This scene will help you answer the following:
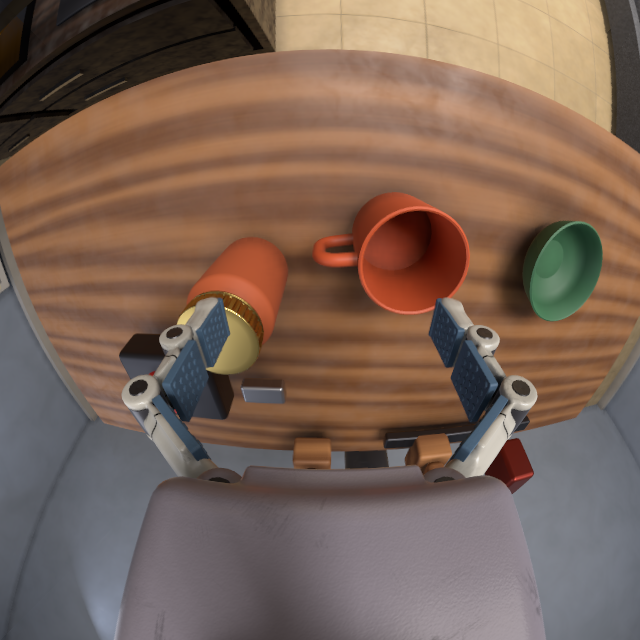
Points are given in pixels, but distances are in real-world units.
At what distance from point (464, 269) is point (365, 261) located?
10.4 centimetres

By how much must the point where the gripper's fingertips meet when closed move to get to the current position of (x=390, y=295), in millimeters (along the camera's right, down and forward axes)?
(57, -19, 104)

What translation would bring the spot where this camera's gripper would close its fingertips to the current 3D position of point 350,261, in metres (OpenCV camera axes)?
(0.019, -0.043, 0.073)

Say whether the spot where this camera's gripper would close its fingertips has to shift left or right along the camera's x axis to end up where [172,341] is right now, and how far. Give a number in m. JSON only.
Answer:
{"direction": "left", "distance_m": 0.065}

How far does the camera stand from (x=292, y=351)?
1.193 ft

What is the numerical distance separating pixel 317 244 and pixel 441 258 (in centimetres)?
11.6

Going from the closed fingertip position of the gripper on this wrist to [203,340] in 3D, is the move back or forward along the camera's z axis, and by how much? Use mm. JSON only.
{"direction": "back", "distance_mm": 25}

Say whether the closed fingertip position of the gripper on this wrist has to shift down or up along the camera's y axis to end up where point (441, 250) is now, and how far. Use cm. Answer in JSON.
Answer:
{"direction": "up", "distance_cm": 6.3}

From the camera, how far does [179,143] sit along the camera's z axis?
8.66 inches

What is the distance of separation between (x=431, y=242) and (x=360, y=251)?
11.4cm

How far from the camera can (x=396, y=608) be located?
0.025m

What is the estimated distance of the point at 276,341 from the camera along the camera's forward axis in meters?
0.355

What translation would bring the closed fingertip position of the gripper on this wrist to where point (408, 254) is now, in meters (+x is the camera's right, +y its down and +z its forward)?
(0.088, -0.066, 0.140)

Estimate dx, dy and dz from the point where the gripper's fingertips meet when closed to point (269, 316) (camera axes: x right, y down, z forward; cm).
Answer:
(-4.3, 0.0, 7.3)

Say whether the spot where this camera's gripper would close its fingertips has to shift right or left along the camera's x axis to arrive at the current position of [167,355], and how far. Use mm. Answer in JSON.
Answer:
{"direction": "left", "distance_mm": 65}

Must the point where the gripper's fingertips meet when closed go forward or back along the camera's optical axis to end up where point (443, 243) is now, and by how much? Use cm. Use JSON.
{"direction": "forward", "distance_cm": 9.9}

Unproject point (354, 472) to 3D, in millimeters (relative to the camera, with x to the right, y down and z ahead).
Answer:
(7, 32, 52)

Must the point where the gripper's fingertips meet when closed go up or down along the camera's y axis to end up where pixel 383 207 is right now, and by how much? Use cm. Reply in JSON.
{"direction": "up", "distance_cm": 8.5}

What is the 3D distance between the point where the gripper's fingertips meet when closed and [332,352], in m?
0.228

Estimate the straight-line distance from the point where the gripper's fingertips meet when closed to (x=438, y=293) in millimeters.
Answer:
133
